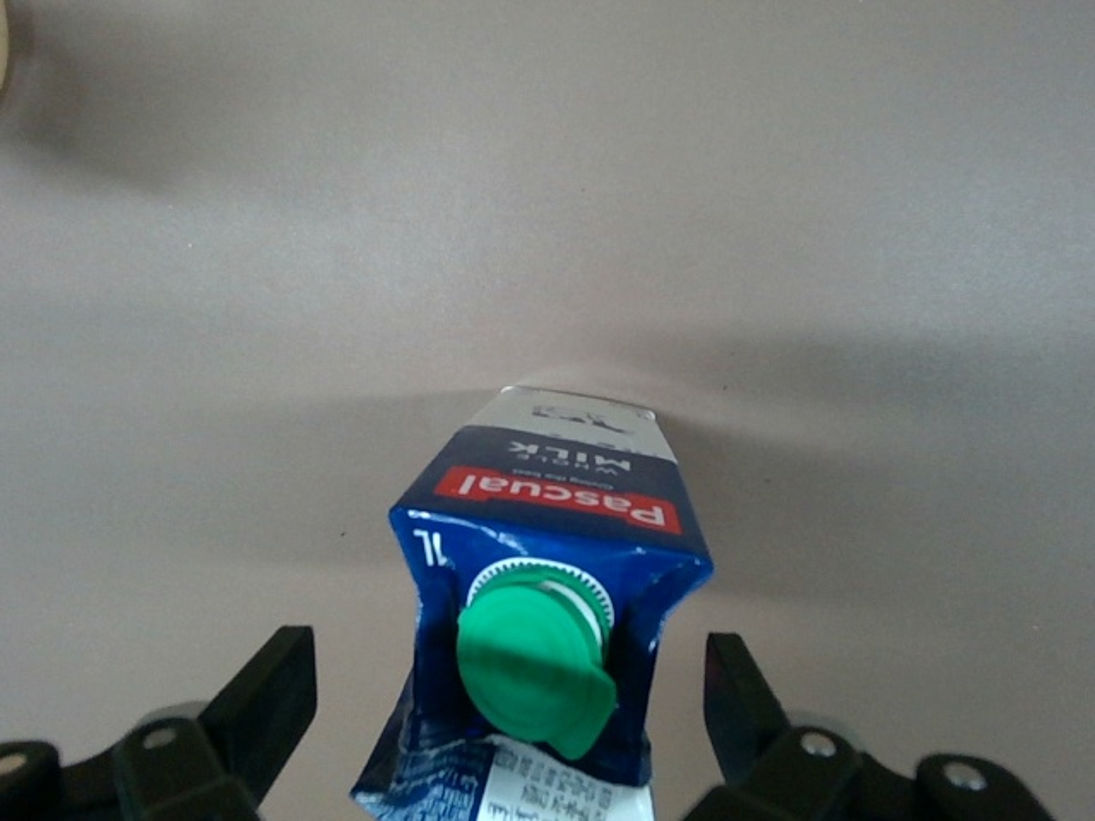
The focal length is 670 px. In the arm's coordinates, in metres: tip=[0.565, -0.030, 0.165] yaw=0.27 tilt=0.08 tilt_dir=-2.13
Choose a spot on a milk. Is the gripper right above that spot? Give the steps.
Milk: at (543, 642)
Going straight down, the gripper lands at: (511, 668)
Error right in the image: about 0.011 m
Error up in the image: about 0.023 m
Image right, in the arm's axes = (cos(yaw), sin(yaw)) = (cos(0.27), sin(0.27)) = (0.964, 0.267)
Image up, in the arm's axes = (-sin(yaw), cos(yaw)) = (-0.267, 0.964)
Move = error right * image right + error up * image up = 0.011 * (0.964, 0.267) + 0.023 * (-0.267, 0.964) = (0.004, 0.025) m
Goal = tip + move = (0.565, -0.030) + (0.004, 0.025) = (0.569, -0.005) m
Distance to move = sqrt(0.004^2 + 0.025^2) = 0.025 m
Lined up (within 0.02 m)? 0.025 >= 0.02, so no
